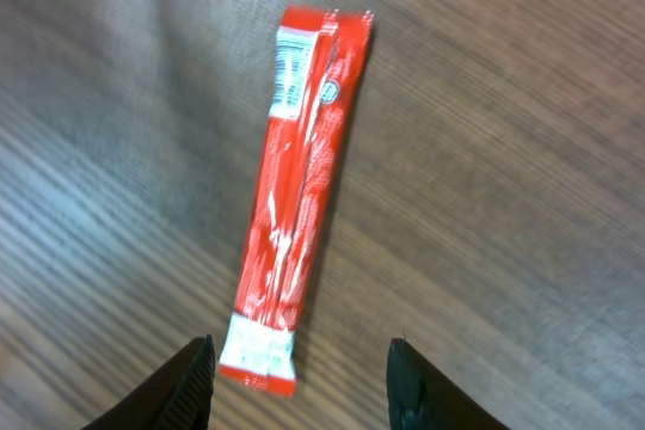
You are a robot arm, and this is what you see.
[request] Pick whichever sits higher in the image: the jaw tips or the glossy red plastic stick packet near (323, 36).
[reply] the glossy red plastic stick packet near (323, 36)
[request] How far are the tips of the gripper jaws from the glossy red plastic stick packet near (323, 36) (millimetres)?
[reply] 111 mm
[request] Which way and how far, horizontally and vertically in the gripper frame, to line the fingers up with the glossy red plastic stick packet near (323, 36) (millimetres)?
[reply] right by 8 mm, up by 71 mm
